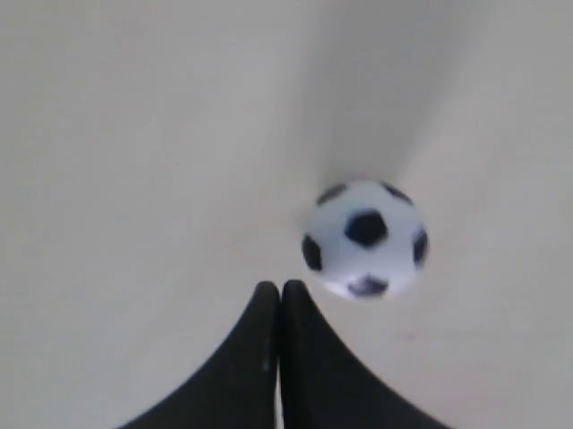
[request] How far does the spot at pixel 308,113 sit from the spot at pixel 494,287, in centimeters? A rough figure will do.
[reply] 10
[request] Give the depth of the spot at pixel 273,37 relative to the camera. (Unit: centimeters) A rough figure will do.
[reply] 13
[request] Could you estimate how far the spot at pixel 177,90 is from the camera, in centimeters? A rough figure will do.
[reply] 13
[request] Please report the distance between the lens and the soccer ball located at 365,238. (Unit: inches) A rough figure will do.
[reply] 5
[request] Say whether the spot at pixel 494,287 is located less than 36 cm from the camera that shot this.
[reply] Yes.
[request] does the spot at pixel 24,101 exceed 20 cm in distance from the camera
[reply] No.
